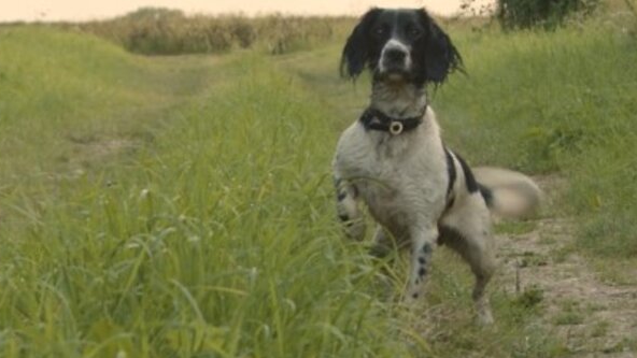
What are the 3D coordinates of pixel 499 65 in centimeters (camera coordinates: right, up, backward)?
(206, 130, -1578)

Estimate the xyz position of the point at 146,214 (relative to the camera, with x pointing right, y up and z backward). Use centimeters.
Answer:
(-58, -12, -475)

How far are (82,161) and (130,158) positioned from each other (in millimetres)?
614

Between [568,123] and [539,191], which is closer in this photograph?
[539,191]

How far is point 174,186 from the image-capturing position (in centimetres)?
563

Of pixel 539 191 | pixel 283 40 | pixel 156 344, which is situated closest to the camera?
pixel 156 344

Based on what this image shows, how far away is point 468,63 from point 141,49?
26.9 meters

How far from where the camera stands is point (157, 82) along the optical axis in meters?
26.9

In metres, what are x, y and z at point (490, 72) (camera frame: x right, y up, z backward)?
(1.92, 1.20, -15.60)

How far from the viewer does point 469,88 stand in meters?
15.4

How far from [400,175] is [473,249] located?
0.61 meters

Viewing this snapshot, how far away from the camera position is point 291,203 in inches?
217

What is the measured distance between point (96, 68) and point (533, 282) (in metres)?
20.5

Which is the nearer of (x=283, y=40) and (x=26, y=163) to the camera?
(x=26, y=163)

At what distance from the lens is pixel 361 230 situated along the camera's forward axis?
232 inches

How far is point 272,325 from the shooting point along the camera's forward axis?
3.73 metres

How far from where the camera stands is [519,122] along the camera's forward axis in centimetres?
1257

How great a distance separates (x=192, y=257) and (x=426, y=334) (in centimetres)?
141

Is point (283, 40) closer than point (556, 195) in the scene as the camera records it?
No

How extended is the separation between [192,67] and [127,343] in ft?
97.3

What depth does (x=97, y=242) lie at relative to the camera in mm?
4425

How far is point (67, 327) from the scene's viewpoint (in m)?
3.57

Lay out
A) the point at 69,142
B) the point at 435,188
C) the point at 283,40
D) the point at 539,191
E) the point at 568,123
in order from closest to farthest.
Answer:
the point at 435,188
the point at 539,191
the point at 568,123
the point at 69,142
the point at 283,40
